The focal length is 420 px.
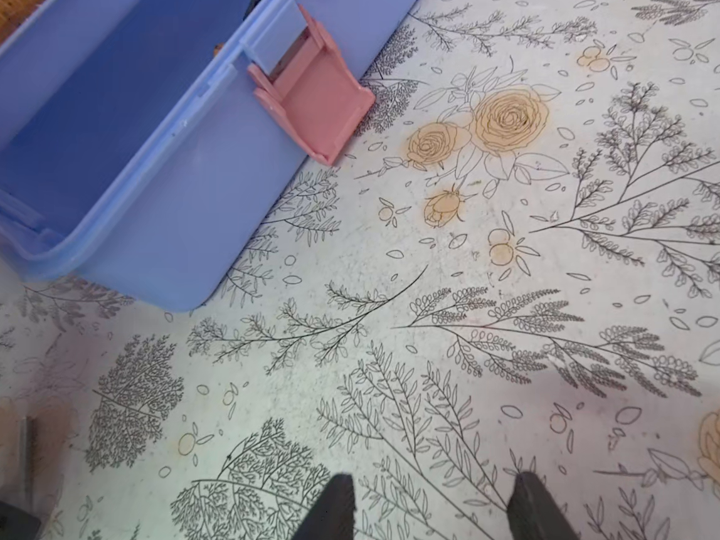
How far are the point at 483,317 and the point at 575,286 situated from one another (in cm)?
3.9

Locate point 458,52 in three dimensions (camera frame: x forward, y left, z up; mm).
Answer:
(237, -58, 119)

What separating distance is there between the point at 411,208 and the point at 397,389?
82 millimetres

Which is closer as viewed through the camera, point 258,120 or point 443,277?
point 443,277

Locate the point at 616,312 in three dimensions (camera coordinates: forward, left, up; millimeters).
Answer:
(145, -97, -15)

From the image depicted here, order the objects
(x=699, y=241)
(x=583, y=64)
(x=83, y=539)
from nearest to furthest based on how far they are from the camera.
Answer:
(x=699, y=241) < (x=583, y=64) < (x=83, y=539)

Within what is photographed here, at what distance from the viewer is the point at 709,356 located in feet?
0.415

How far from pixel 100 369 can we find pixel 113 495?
6.6 centimetres

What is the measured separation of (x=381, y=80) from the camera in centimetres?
25.5

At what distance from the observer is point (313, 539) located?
0.251 feet

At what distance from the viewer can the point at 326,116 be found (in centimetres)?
23.0

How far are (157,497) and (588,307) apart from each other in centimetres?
20.0

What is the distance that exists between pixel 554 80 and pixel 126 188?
0.199 metres

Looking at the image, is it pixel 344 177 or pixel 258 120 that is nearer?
pixel 258 120

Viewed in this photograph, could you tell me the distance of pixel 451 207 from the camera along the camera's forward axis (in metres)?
0.197

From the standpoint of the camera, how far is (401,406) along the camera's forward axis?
171mm

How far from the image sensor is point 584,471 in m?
0.132

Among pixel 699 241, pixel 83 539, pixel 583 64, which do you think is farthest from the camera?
pixel 83 539

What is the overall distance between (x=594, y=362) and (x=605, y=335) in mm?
11

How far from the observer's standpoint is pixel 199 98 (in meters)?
0.189

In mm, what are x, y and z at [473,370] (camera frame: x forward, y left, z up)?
(163, -46, -37)

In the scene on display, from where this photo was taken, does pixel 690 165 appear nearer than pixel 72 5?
Yes

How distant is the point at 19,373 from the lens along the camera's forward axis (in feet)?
0.940
